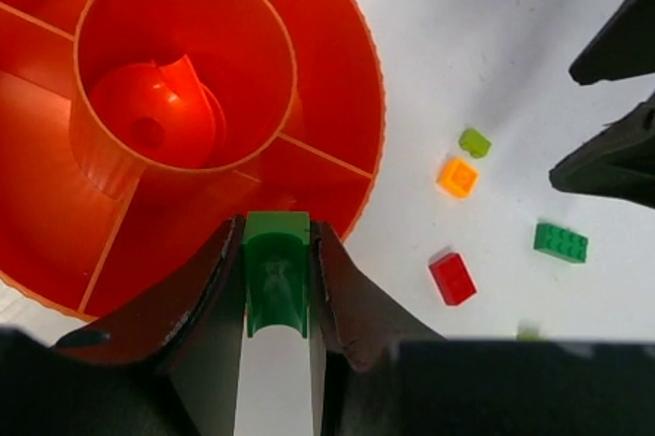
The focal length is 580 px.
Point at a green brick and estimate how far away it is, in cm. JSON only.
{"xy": [276, 276], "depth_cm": 13.3}
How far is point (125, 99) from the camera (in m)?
0.214
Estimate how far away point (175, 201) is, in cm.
22.0
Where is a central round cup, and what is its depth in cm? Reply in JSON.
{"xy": [185, 56], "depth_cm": 22.3}
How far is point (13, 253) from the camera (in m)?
0.183
